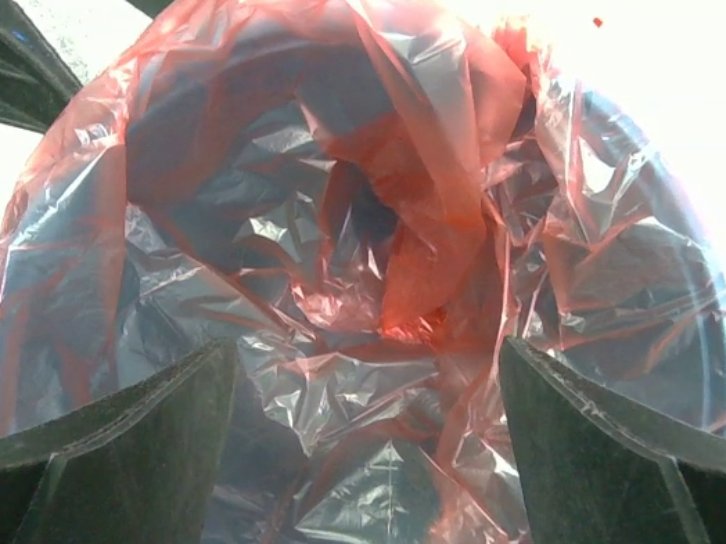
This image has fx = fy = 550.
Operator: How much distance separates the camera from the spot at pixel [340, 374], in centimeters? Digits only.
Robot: 26.3
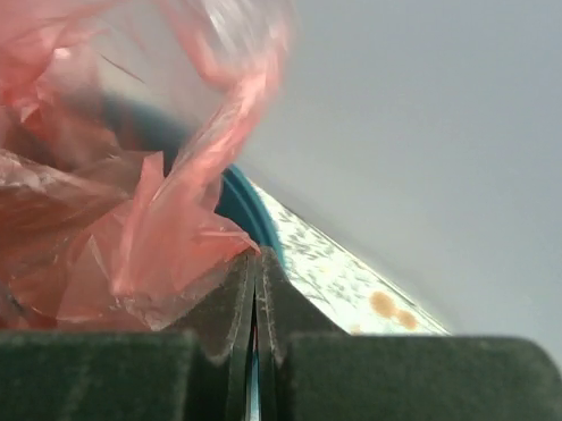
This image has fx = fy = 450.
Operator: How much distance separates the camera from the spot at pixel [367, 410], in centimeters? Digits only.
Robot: 3.1
